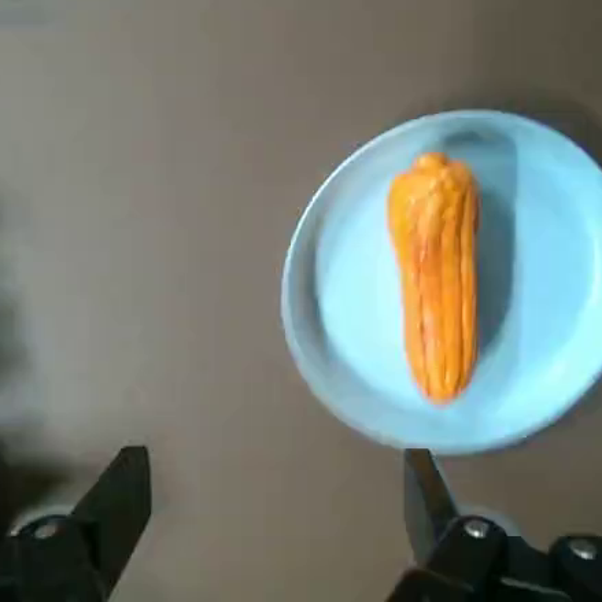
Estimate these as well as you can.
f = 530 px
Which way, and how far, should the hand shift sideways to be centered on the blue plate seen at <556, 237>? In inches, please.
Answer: 5.6 in right
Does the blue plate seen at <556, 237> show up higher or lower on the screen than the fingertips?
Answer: higher
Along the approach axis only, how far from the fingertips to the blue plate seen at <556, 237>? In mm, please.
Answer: 140 mm
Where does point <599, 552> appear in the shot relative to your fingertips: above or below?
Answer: below
